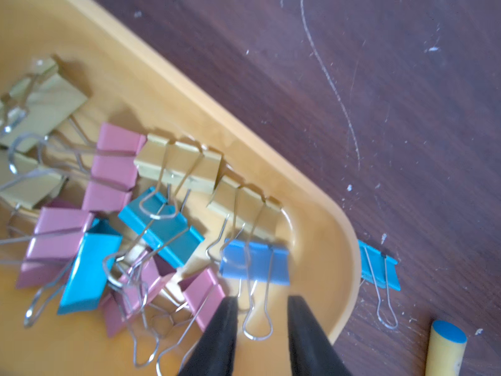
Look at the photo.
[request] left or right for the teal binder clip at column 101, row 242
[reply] left
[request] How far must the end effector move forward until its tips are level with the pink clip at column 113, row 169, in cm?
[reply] roughly 6.7 cm
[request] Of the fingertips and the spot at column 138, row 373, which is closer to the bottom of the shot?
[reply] the spot at column 138, row 373
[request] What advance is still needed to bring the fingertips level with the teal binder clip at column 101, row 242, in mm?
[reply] roughly 44 mm
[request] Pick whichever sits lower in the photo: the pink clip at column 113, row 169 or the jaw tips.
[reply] the jaw tips
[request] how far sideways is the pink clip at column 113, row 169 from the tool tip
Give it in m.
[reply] left by 0.093 m
